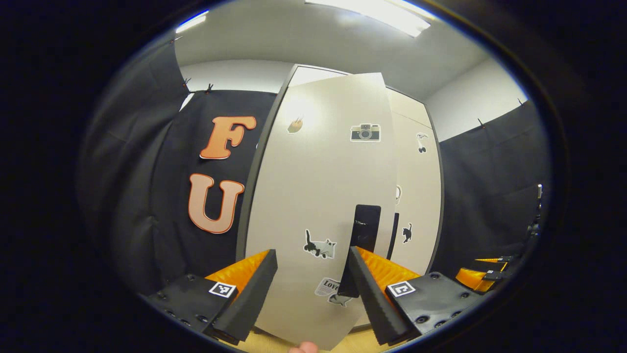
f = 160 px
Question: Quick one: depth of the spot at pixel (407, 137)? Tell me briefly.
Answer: Estimated at 341 mm.

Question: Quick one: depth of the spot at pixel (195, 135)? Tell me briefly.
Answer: Estimated at 718 mm.

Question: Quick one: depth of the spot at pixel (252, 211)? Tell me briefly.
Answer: Estimated at 261 mm.

